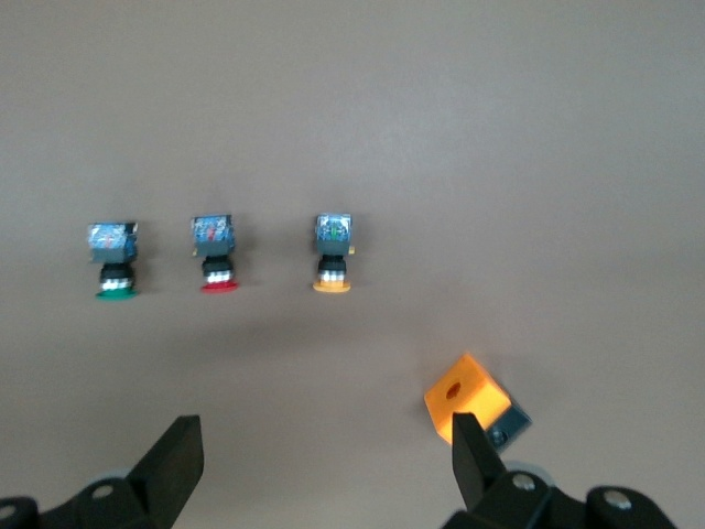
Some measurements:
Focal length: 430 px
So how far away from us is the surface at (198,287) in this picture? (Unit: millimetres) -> Around 457mm.
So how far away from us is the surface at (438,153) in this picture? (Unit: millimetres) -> Around 436mm.
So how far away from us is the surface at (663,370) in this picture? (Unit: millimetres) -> Around 490mm.
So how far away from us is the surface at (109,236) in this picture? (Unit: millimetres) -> Around 417mm.
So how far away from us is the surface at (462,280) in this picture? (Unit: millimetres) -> Around 463mm.
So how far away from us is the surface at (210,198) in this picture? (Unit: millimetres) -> Around 440mm.
